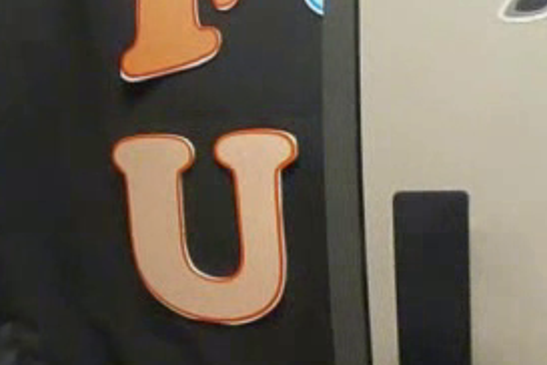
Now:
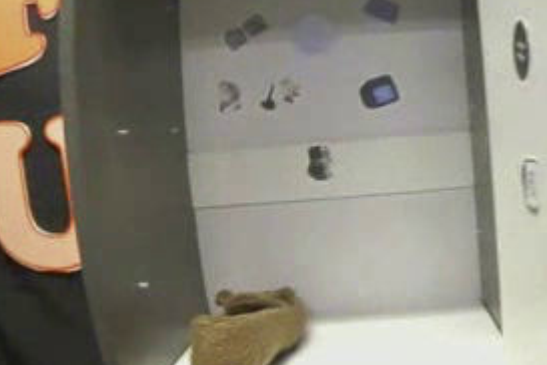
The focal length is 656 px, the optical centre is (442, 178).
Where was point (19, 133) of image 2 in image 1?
[179, 149]
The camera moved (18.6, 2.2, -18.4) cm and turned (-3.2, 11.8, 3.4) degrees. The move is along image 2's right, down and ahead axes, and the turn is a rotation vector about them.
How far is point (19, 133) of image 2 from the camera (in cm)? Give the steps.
In image 1: (179, 149)
Lens distortion: too large to triangulate
Depth by eye ≈ 93.7 cm
